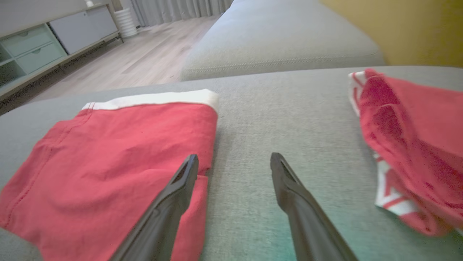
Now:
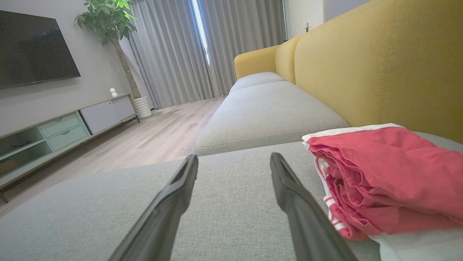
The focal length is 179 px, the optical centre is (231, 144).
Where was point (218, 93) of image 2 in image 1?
[217, 10]
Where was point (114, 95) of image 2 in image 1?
[89, 4]
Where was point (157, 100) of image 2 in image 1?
[143, 15]
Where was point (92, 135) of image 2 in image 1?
[68, 55]
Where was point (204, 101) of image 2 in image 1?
[200, 20]
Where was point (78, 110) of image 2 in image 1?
[46, 22]
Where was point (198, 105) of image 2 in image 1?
[192, 24]
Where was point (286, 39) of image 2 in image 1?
out of view
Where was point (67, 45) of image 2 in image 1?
out of view
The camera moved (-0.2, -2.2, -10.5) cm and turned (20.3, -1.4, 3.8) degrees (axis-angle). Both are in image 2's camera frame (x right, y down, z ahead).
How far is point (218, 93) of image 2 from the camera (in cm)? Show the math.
In image 1: (217, 10)
Lens distortion: small
With the camera's turn undone = (217, 10) rotated by (-20.3, 1.4, -3.8) degrees = (218, 92)
Parallax in y = 92 - 93 = -1 px, too small to triangulate
Depth ~ 367.5 cm
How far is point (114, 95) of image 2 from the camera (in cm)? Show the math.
In image 1: (89, 4)
Lens distortion: too large to triangulate
Depth ~ 274.1 cm
